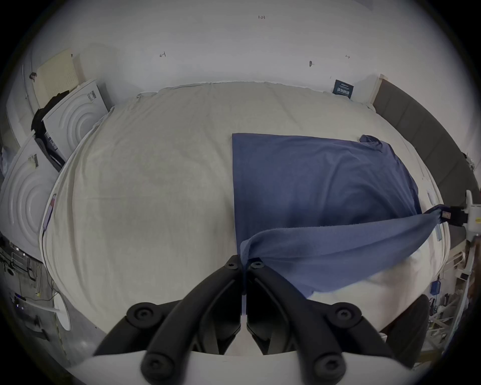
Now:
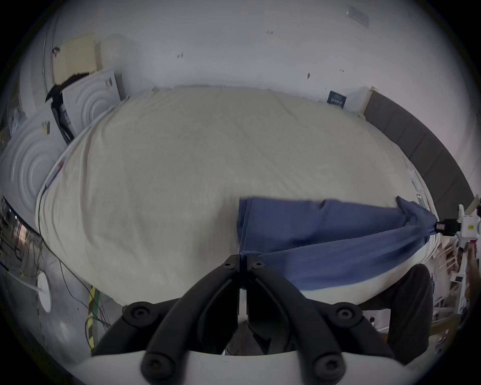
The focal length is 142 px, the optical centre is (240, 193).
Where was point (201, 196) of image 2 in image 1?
[181, 278]
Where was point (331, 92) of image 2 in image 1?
[337, 82]
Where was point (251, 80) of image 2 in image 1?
[245, 73]
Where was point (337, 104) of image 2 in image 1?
[344, 94]
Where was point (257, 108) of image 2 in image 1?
[251, 116]
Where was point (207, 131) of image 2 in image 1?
[184, 169]
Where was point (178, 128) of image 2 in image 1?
[152, 164]
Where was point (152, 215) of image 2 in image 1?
[138, 294]
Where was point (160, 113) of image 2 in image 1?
[137, 136]
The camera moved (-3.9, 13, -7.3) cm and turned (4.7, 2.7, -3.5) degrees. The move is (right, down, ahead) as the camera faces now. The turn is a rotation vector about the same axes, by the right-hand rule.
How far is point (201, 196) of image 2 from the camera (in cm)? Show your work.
Same point in image 1: (181, 278)
Lens distortion: too large to triangulate
Depth by eye ≈ 23.5 cm
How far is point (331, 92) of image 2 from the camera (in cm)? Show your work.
Same point in image 1: (337, 82)
Lens distortion: too large to triangulate
Depth by eye ≈ 82.3 cm
